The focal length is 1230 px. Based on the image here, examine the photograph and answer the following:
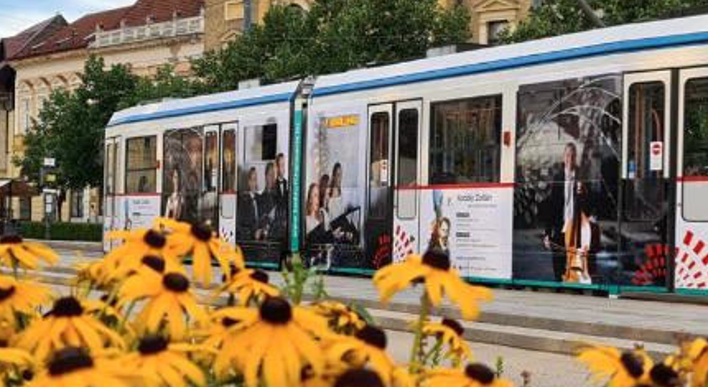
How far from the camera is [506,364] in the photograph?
10.6m

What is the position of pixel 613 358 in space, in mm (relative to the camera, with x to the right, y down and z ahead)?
(437, 278, 2048)

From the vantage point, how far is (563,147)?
16.7 m

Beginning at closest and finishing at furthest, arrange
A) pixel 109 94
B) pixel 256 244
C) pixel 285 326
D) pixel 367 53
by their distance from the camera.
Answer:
pixel 285 326 < pixel 256 244 < pixel 367 53 < pixel 109 94

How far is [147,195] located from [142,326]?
2488 centimetres

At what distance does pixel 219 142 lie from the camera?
80.4 ft

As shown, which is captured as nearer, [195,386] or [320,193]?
[195,386]

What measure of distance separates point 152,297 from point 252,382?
673 mm

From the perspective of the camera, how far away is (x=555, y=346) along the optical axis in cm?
1171

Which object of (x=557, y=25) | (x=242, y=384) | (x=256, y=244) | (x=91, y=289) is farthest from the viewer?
(x=557, y=25)

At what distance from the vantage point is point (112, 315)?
2710mm

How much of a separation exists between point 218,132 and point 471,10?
2522cm

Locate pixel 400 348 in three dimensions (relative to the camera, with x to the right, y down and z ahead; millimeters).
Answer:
(423, 1396, 11100)

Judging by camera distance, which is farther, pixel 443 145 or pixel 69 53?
pixel 69 53

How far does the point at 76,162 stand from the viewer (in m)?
54.1

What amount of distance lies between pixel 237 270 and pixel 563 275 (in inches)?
573

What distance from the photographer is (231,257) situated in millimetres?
2917

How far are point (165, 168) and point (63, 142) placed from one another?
28982 millimetres

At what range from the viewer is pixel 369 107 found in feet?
67.4

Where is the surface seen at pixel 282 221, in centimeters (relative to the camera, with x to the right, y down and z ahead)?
(-130, 51, 2277)

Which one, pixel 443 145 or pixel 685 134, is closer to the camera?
pixel 685 134

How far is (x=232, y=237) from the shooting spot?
23.7 meters

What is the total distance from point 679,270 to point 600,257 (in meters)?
1.45
